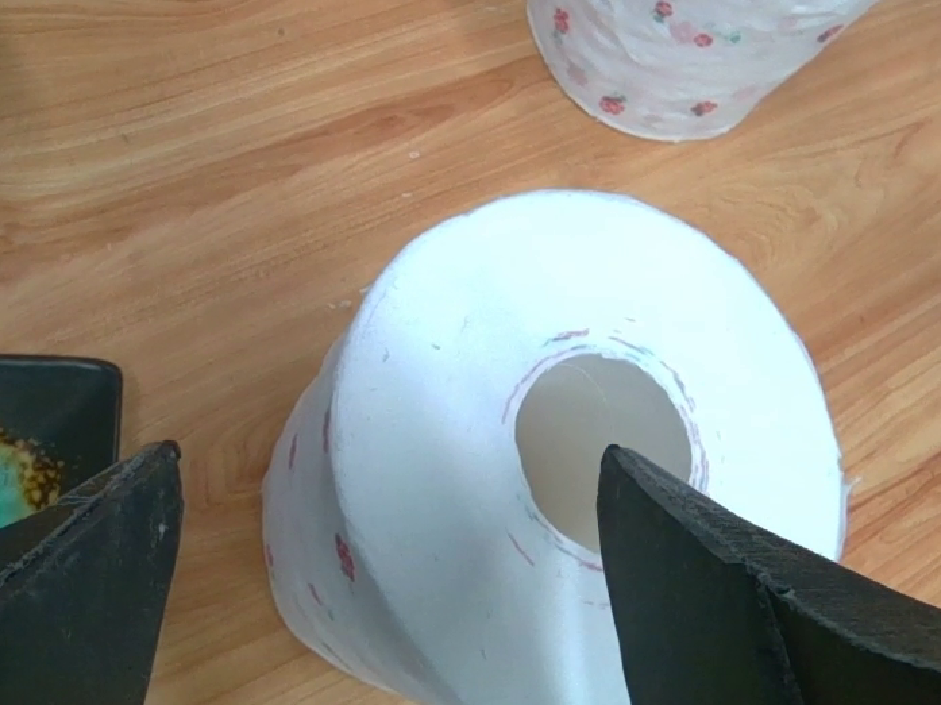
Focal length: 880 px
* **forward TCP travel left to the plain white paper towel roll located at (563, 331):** 2.7 cm
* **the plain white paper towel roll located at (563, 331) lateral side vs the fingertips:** right
